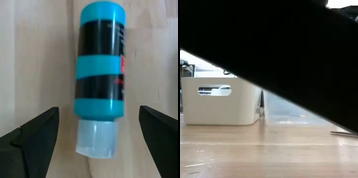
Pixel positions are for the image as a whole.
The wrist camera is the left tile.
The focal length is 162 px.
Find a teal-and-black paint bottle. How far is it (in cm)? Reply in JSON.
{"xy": [100, 74], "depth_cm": 9.6}
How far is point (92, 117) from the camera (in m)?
0.10
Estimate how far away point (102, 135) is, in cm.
9.7
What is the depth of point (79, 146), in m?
0.10
